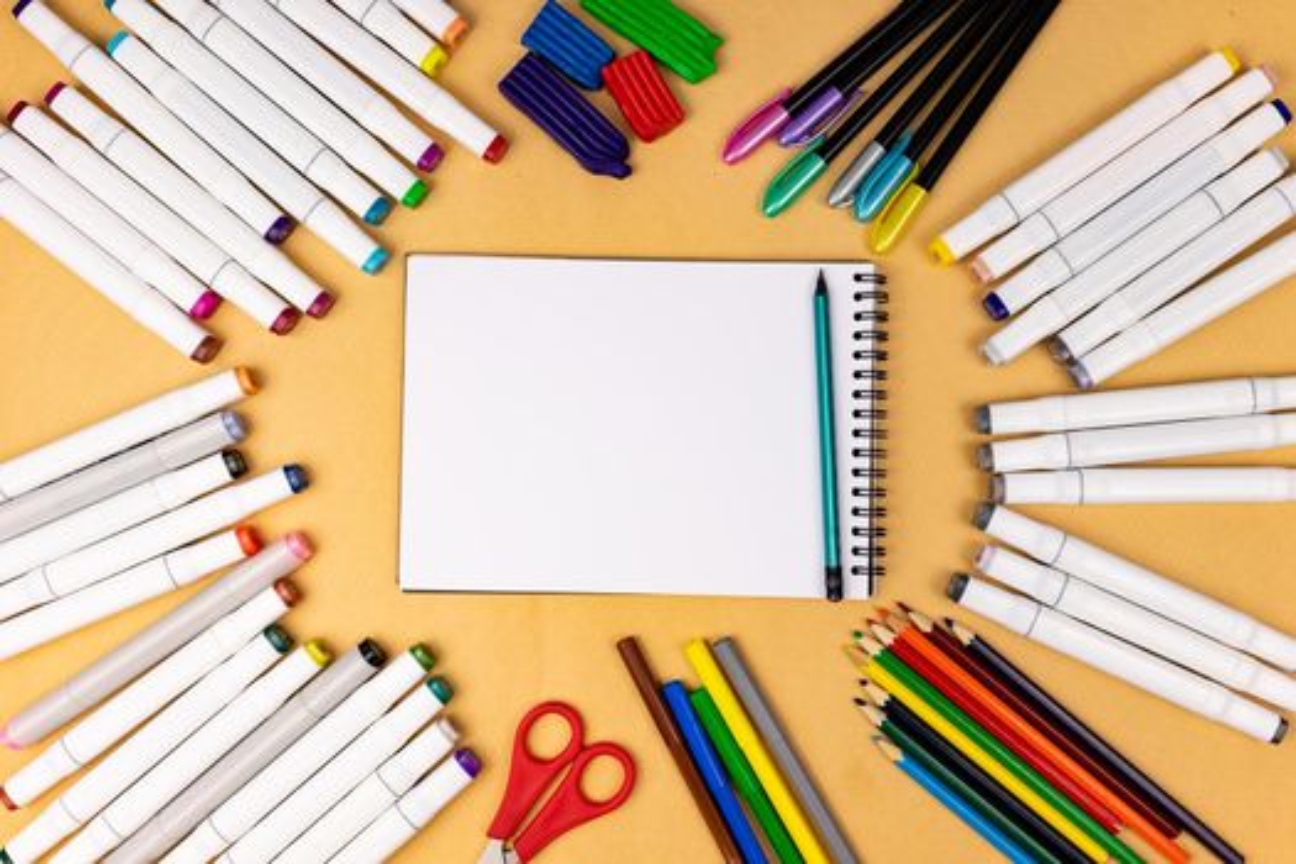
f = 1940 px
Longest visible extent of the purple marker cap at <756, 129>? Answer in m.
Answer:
0.043m
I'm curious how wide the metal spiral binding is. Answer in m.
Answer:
0.015m
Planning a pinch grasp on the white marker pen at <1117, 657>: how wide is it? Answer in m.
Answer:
0.015m
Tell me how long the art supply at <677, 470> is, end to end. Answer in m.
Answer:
0.208m
